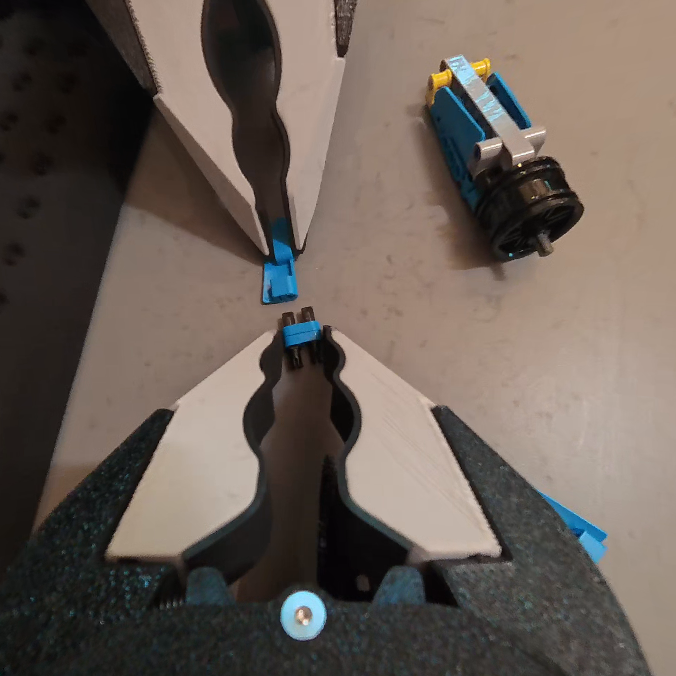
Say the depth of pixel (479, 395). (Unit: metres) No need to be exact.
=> About 0.15 metres
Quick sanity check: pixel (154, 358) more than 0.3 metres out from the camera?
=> No
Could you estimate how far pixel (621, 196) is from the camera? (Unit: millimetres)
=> About 173 millimetres
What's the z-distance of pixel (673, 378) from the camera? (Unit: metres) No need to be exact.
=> About 0.15 metres
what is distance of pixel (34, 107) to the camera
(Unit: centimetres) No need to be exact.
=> About 17 centimetres
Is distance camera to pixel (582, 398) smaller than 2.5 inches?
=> No
